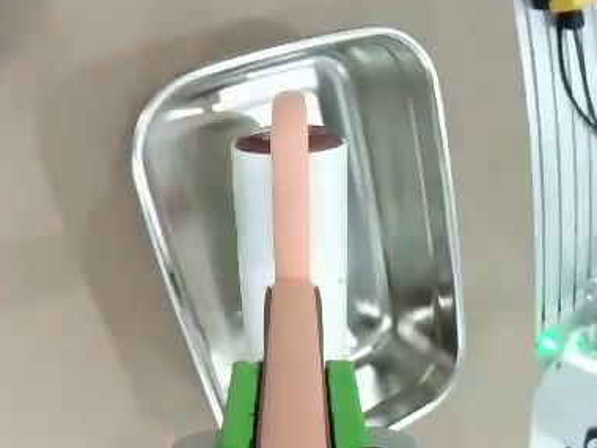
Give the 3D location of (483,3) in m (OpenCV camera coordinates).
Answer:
(0.105, -0.126, 0.298)

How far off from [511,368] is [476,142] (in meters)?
0.18

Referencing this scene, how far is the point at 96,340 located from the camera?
24.6 centimetres

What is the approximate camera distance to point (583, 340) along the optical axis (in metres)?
0.64

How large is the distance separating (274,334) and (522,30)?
48.5cm

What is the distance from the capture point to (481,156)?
0.32 meters

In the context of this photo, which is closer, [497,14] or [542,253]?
[497,14]

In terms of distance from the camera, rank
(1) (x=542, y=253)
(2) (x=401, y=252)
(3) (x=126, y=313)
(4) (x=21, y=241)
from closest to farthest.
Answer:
(4) (x=21, y=241), (3) (x=126, y=313), (2) (x=401, y=252), (1) (x=542, y=253)

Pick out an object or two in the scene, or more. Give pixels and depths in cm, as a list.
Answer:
- pan (421,220): 26.4 cm

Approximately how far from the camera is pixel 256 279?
0.21 metres

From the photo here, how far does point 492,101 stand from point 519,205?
0.07 metres

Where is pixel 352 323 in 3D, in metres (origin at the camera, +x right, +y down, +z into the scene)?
(0.030, 0.054, 0.308)

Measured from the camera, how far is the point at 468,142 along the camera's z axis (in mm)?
317

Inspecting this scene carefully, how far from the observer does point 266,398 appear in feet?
0.40

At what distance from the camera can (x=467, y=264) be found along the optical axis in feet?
1.12

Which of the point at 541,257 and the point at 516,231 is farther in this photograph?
the point at 541,257

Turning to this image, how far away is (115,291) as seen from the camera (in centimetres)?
24.5

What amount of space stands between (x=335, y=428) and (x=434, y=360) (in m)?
0.18
